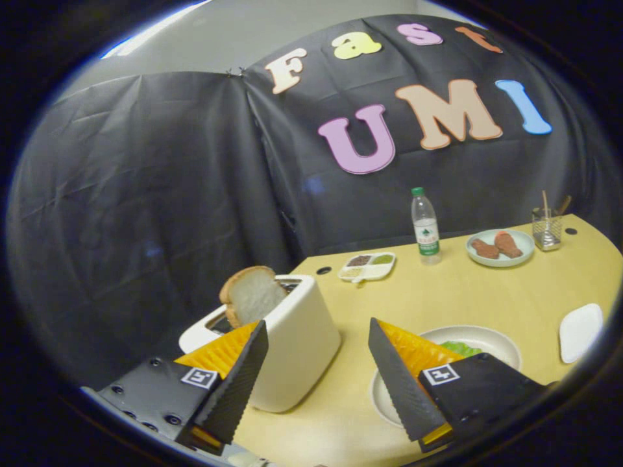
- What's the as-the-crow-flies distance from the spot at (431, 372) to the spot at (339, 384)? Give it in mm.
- 272 millimetres
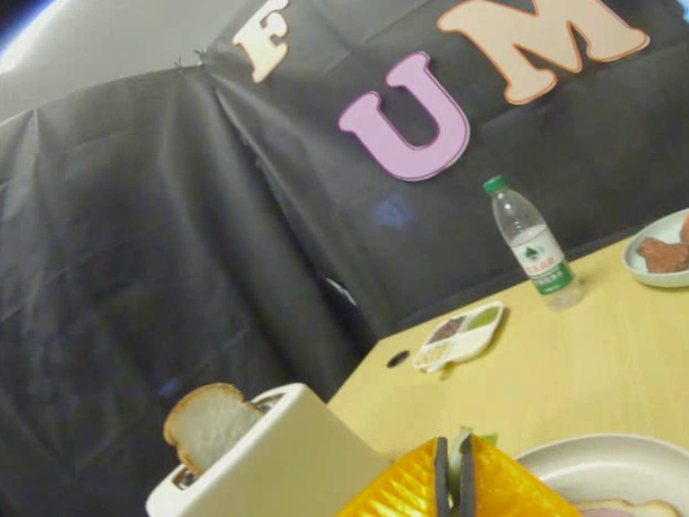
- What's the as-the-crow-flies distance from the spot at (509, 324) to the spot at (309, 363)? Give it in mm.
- 565 millimetres
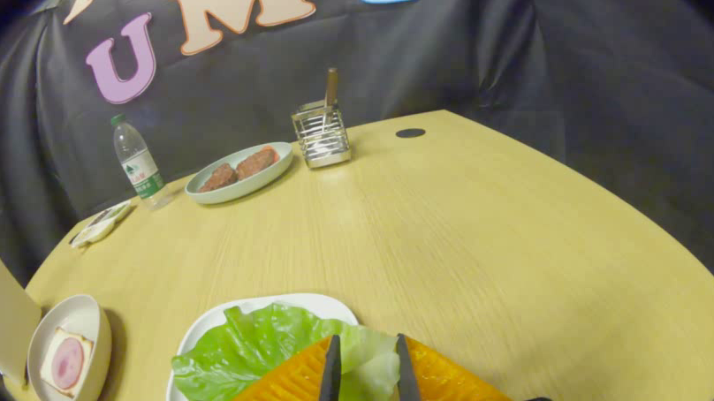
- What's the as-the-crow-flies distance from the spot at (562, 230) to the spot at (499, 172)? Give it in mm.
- 154 millimetres
